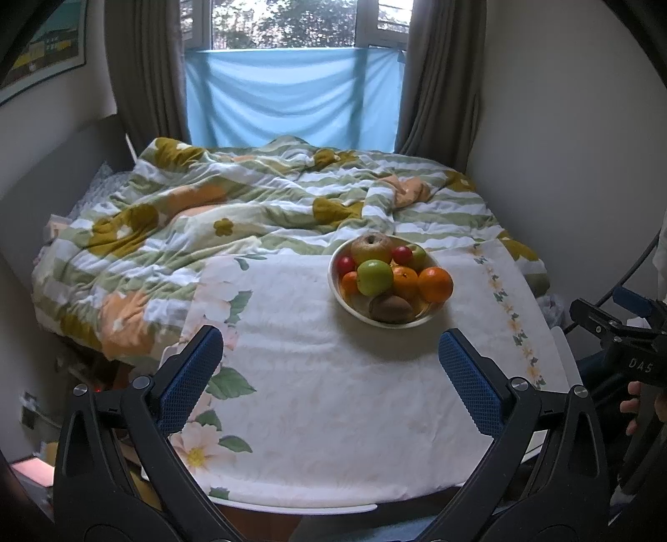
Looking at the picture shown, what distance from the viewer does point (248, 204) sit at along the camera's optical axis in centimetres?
82.1

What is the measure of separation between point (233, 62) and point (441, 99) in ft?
3.989

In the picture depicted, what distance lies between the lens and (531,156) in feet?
2.631

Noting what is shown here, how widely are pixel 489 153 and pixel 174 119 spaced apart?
1751mm

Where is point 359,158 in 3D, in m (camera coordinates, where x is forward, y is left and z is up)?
(1.165, -0.131, 0.464)

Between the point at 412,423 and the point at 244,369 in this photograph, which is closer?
the point at 412,423

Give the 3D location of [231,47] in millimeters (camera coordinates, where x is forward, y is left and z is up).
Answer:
(1027, 578, 1192)

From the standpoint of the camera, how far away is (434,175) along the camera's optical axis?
1.110 meters

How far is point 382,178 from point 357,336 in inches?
31.18

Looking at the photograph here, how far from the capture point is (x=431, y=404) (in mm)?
284

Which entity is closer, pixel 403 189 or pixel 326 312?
pixel 326 312

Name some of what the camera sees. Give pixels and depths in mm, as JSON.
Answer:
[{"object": "cloth-covered tabletop", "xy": [333, 397], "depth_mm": 294}, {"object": "fruits", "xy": [389, 277], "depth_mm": 355}]

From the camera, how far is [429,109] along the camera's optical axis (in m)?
1.208

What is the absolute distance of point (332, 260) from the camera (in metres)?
0.421

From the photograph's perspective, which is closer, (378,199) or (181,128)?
(378,199)

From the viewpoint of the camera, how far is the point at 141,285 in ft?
2.022

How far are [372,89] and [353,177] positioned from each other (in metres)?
0.706

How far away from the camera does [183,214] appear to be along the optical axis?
791mm
